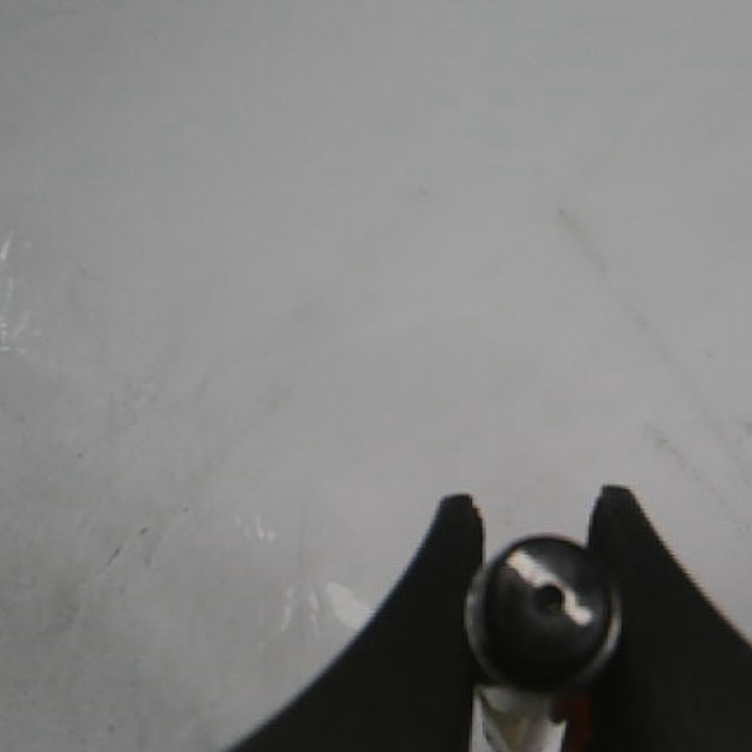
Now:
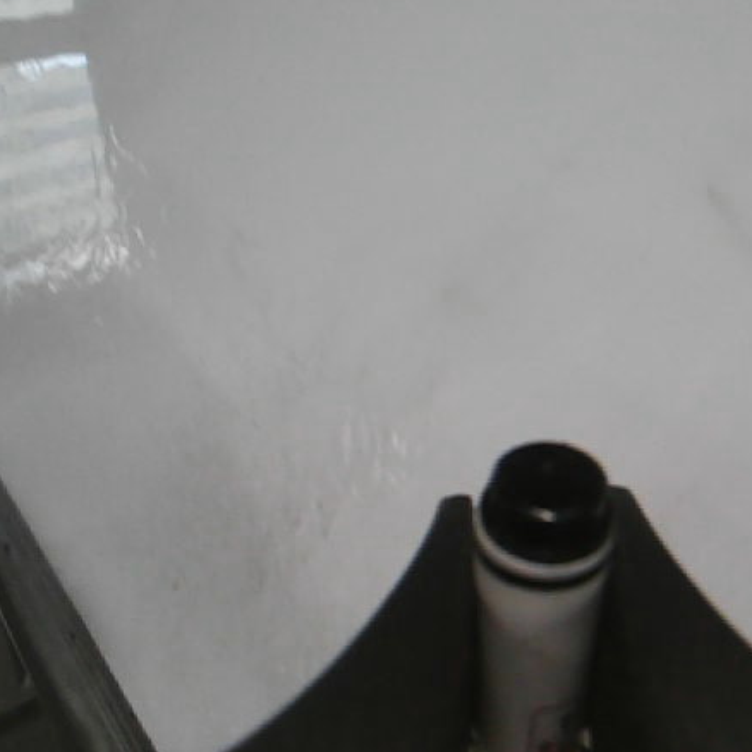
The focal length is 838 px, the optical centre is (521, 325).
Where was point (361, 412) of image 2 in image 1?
[198, 433]
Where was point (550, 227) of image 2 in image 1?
[404, 241]
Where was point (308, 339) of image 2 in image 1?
[146, 363]
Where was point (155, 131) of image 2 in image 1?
[1, 170]
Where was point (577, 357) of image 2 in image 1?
[427, 362]
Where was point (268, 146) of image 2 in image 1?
[120, 179]
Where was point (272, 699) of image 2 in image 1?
[72, 749]
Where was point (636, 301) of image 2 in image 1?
[486, 304]
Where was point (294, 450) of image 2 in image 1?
[120, 477]
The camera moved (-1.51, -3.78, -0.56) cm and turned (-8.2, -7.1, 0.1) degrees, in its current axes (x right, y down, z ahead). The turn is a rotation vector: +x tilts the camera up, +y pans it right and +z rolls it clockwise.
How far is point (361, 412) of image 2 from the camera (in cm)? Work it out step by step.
Same point in image 1: (198, 433)
Lens distortion: small
Without the rotation = (198, 433) rotated by (8.2, 7.1, -0.1) degrees = (315, 311)
Disparity in y = 311 - 412 = -101 px
Pixels from centre = 311 - 325 = -14 px
Depth = (focal length × move down - pixels from centre × move ahead) / disparity = (838 × (-3.78) - (-14) × (-0.56)) / (-101) = (-3167.64 - 7.84) / (-101) = -3175.48 / (-101) = 31.4 cm
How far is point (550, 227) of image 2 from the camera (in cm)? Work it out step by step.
Same point in image 1: (404, 241)
Lens distortion: small
Without the rotation = (404, 241) rotated by (8.2, 7.1, -0.1) degrees = (507, 119)
Disparity in y = 119 - 227 = -108 px
Pixels from centre = 119 - 325 = -206 px
Depth = (focal length × move down - pixels from centre × move ahead) / disparity = (838 × (-3.78) - (-206) × (-0.56)) / (-108) = (-3167.64 - 115.36) / (-108) = -3283 / (-108) = 30.4 cm
